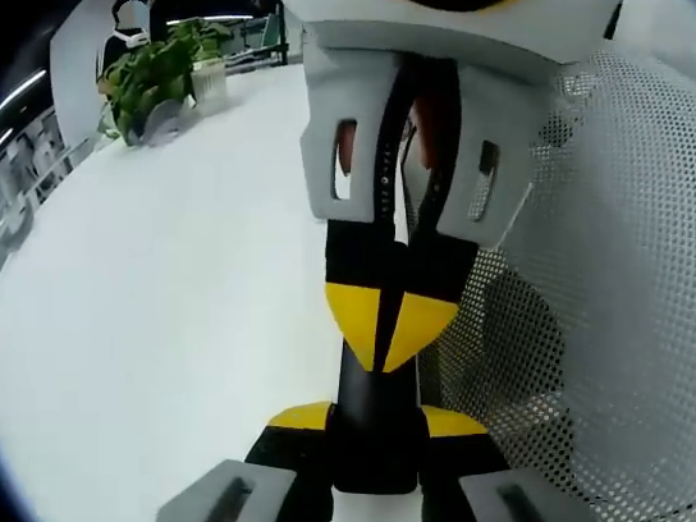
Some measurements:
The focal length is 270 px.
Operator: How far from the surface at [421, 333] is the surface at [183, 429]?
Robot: I get 14.2 centimeters.
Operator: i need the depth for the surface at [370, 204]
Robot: 8.9 centimeters from the camera.
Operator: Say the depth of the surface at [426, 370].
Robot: It's roughly 14.4 centimeters from the lens.
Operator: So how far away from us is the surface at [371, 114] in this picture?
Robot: 7.8 centimeters, roughly.
